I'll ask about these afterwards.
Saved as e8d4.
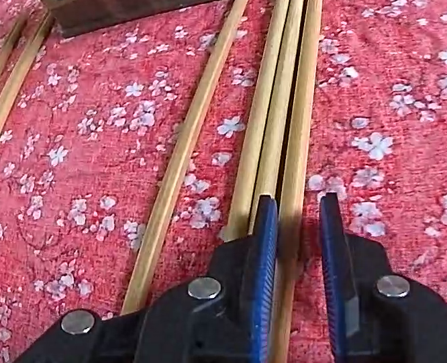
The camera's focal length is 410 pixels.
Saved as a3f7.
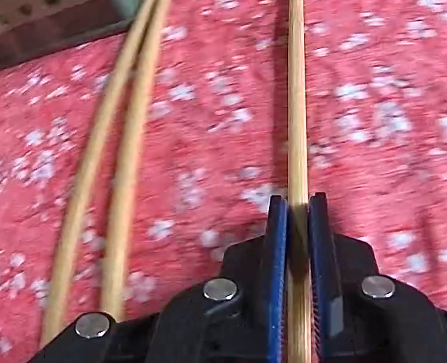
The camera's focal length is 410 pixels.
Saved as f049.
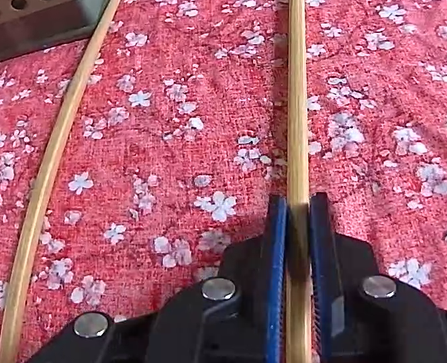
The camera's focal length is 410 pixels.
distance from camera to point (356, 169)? 136 mm
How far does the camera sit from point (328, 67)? 159 mm
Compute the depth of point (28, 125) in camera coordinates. 181 mm
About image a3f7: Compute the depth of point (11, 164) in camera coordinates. 184 mm
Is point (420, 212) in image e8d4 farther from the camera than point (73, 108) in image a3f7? nope
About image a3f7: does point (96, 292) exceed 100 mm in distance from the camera yep
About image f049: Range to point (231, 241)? 135 mm
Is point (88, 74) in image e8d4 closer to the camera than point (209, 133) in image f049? nope
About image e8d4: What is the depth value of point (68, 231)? 171 mm
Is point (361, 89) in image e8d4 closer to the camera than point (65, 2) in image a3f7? yep
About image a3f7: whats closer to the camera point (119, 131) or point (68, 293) point (68, 293)
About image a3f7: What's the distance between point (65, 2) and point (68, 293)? 138 mm
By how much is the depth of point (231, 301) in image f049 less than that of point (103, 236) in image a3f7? 75 mm
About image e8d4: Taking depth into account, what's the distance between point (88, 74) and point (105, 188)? 80 mm
